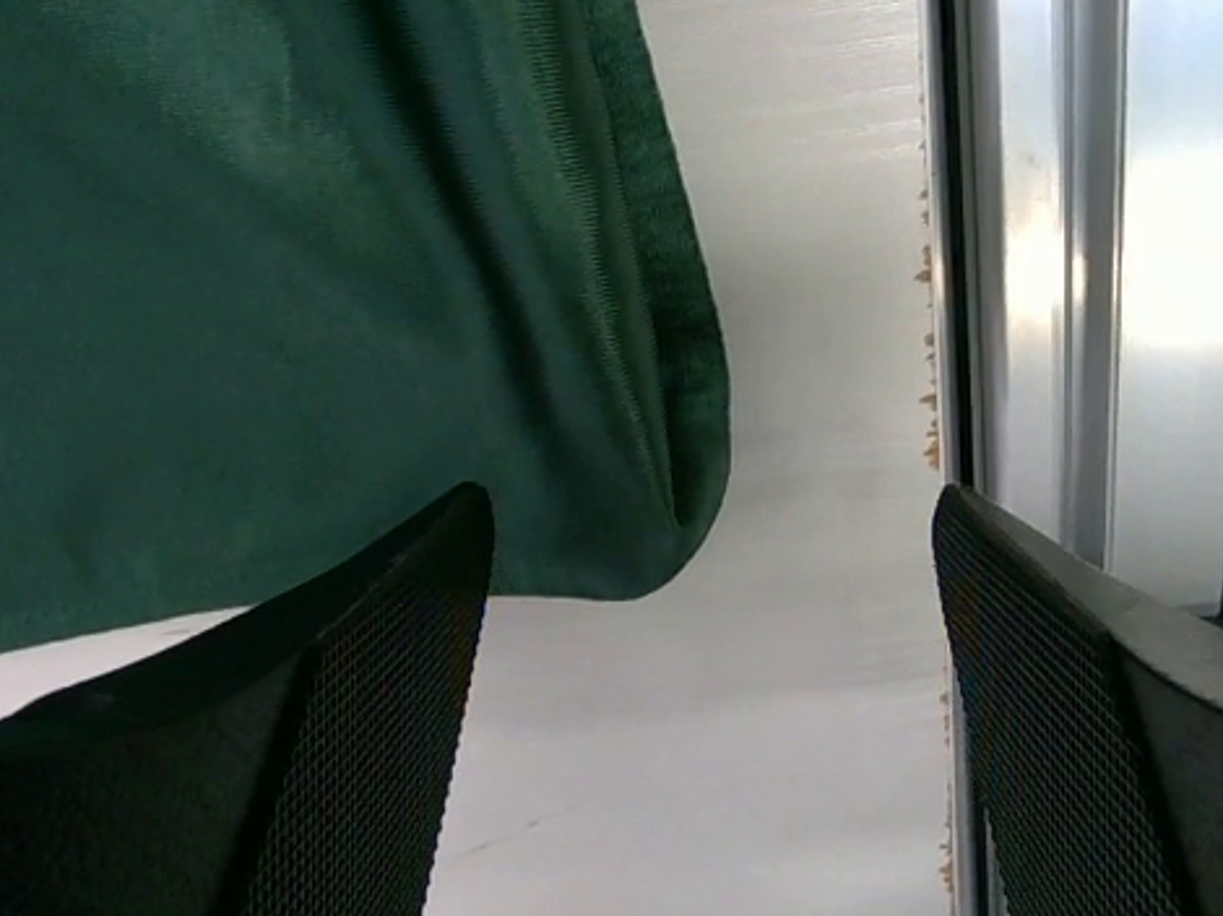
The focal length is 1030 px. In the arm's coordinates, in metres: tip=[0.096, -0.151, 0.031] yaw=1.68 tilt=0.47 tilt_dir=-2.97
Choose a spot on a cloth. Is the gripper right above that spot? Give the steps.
Cloth: pixel (295, 217)
Spot straight below the gripper: (715, 454)
Offset right in the image ≈ -0.062 m
Offset up in the image ≈ 0.039 m
Image right, in the arm's axes = (cos(yaw), sin(yaw)) = (cos(1.68), sin(1.68)) = (-0.109, 0.994)
Image up, in the arm's axes = (-sin(yaw), cos(yaw)) = (-0.994, -0.109)
Move = offset right * image right + offset up * image up = -0.062 * (-0.109, 0.994) + 0.039 * (-0.994, -0.109) = (-0.032, -0.066) m
Goal = tip + move = (0.096, -0.151) + (-0.032, -0.066) = (0.064, -0.217) m
Length of the move = sqrt((-0.032)^2 + (-0.066)^2) = 0.073 m
Lined up (within 0.02 m)? 0.073 >= 0.02, so no
